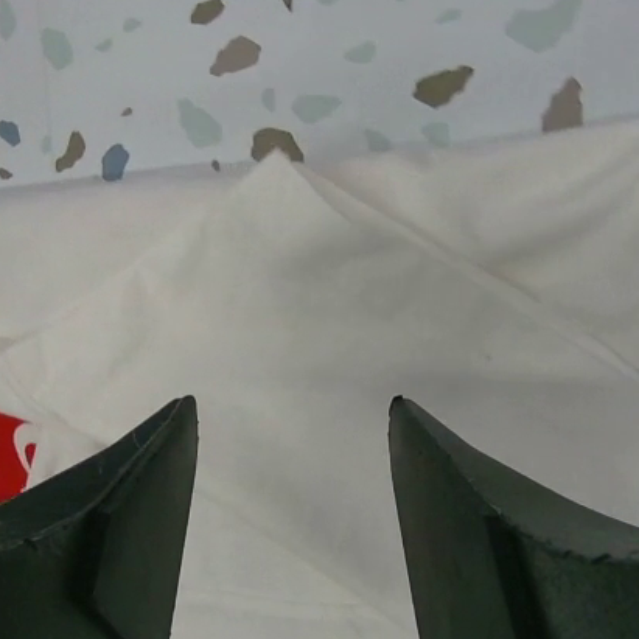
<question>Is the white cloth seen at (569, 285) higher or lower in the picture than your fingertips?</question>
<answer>Higher.</answer>
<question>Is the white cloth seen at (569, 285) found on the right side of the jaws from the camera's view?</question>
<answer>Yep.</answer>
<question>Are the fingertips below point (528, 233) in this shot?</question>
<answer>Yep.</answer>
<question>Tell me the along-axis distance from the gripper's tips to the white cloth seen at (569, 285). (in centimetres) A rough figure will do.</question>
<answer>Around 6 cm.</answer>
